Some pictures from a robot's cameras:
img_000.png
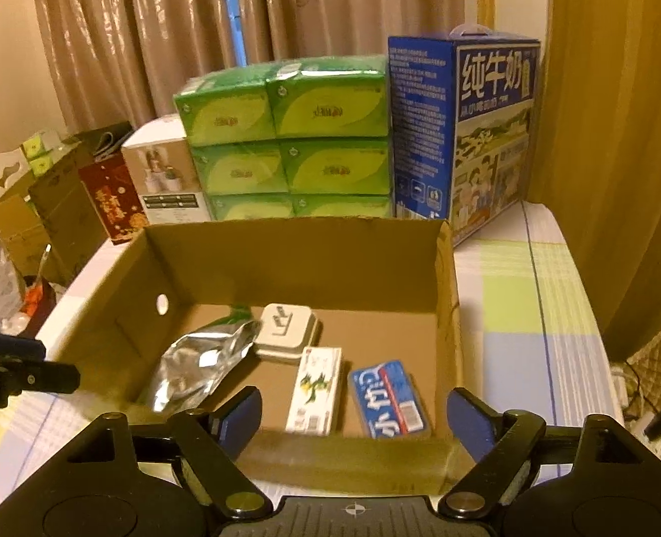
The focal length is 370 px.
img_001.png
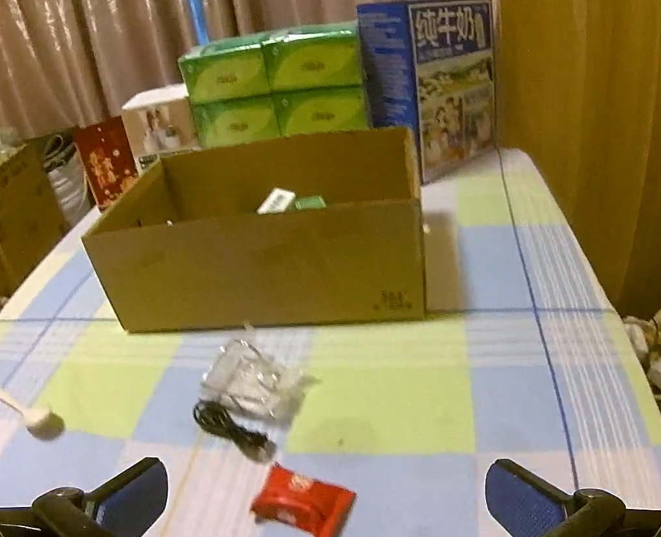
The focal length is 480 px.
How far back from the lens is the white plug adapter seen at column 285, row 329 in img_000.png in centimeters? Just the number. 38.1
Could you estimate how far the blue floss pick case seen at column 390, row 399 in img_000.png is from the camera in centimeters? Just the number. 30.4
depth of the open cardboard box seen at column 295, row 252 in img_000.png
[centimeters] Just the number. 38.4
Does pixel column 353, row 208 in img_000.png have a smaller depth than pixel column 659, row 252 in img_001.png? yes
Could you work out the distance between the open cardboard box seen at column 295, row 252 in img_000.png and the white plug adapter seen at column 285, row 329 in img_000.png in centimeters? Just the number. 8.0
